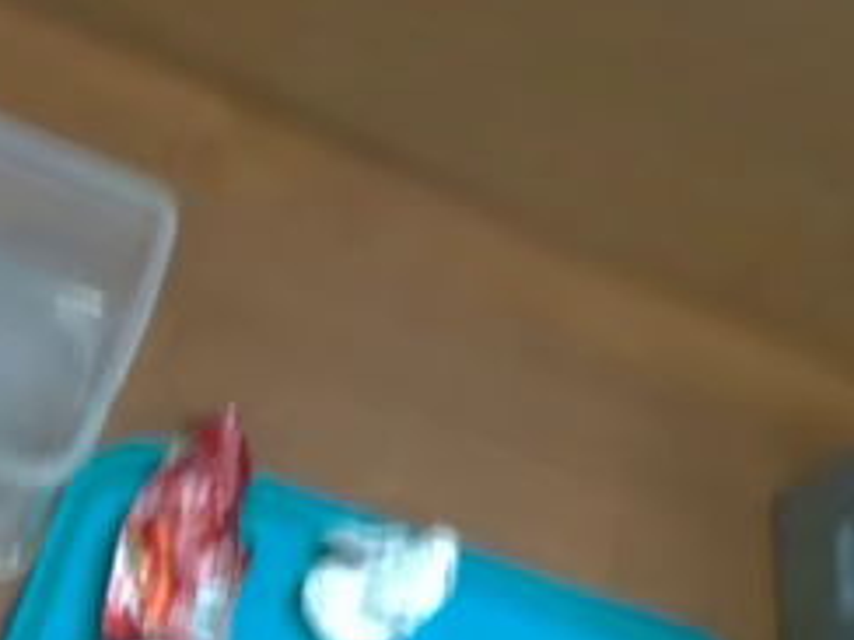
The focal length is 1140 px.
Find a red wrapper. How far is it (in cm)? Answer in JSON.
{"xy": [180, 561], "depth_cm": 56.3}
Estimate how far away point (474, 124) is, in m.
0.780
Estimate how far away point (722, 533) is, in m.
0.742
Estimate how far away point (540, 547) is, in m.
0.681
